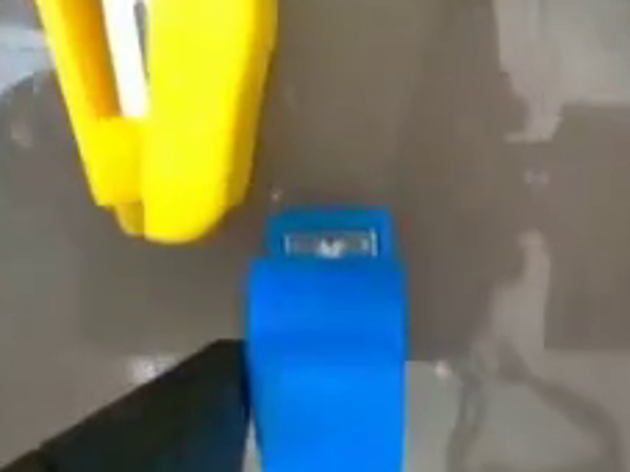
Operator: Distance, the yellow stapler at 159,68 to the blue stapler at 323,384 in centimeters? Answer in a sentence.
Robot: The 3D distance between the yellow stapler at 159,68 and the blue stapler at 323,384 comes to 3.9 centimetres.
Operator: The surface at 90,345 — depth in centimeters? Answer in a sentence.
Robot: The surface at 90,345 appears at a camera distance of 12.8 centimetres.
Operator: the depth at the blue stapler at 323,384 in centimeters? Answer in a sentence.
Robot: From the lens, the blue stapler at 323,384 is about 10.0 centimetres away.
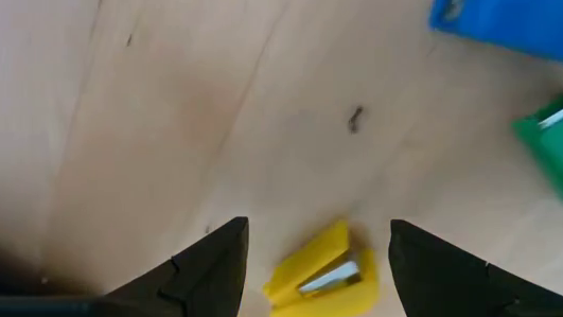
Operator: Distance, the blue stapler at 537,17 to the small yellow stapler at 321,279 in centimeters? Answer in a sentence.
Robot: The 3D distance between the blue stapler at 537,17 and the small yellow stapler at 321,279 comes to 9.3 centimetres.
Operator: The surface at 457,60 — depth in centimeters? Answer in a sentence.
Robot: The surface at 457,60 appears at a camera distance of 9.2 centimetres.
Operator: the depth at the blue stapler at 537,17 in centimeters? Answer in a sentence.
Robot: From the lens, the blue stapler at 537,17 is about 7.1 centimetres away.
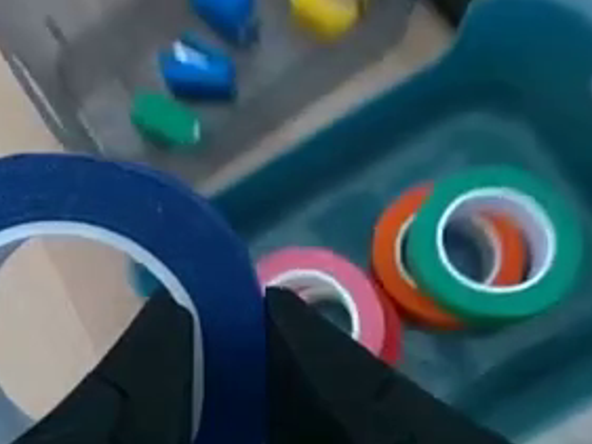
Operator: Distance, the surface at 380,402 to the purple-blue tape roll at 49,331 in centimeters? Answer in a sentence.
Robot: The 3D distance between the surface at 380,402 and the purple-blue tape roll at 49,331 comes to 30.5 centimetres.
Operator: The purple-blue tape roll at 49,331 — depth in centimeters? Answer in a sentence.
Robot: The purple-blue tape roll at 49,331 appears at a camera distance of 34.2 centimetres.
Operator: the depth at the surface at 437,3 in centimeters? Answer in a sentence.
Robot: From the lens, the surface at 437,3 is about 38.6 centimetres away.
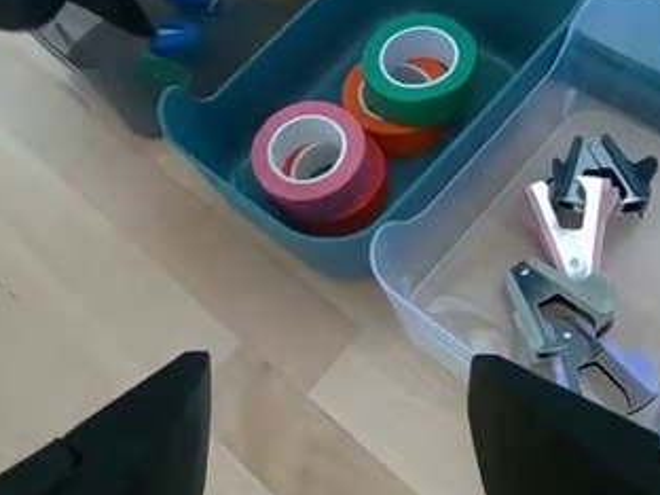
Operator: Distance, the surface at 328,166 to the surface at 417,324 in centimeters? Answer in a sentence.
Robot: The 3D distance between the surface at 328,166 and the surface at 417,324 comes to 12.4 centimetres.
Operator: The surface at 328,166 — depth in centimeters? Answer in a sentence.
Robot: The surface at 328,166 appears at a camera distance of 39.3 centimetres.
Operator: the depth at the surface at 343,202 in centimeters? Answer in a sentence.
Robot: From the lens, the surface at 343,202 is about 36.2 centimetres away.
